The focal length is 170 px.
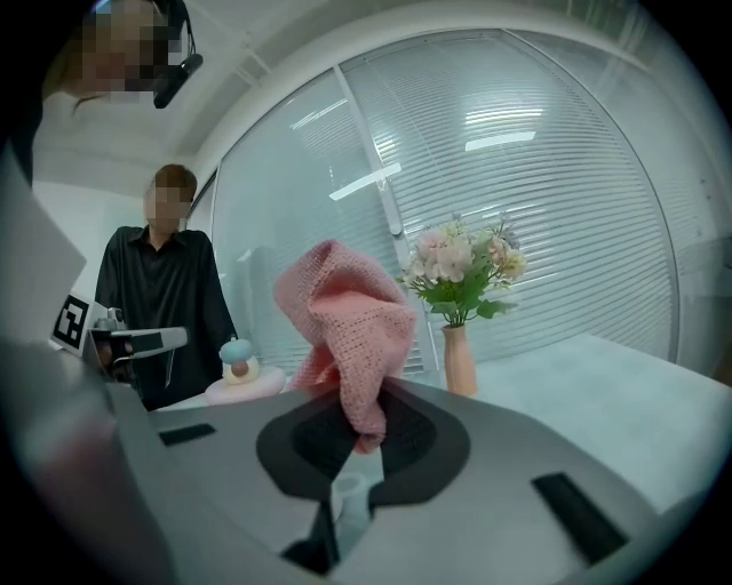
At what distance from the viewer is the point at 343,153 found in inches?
20.65

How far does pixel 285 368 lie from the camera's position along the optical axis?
0.623 metres

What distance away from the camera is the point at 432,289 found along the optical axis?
24.4 centimetres

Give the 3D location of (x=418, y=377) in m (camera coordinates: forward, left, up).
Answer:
(0.399, -0.125, -0.215)

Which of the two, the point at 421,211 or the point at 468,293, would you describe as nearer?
the point at 468,293

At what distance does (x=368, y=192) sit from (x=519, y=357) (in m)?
0.611

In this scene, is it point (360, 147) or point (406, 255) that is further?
point (360, 147)

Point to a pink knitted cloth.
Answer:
(349,326)

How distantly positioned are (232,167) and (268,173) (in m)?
0.533

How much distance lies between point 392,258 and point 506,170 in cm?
41.2

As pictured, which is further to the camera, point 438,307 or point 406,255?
point 406,255

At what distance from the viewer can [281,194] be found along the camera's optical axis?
0.638 metres

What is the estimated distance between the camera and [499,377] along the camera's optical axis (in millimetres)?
276

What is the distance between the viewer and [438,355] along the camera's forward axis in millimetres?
421

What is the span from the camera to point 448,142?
389 mm

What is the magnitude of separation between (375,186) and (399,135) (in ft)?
0.689

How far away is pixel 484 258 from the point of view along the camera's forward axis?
200 mm

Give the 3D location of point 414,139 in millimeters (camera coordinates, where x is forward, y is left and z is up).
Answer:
(427, -146, 479)
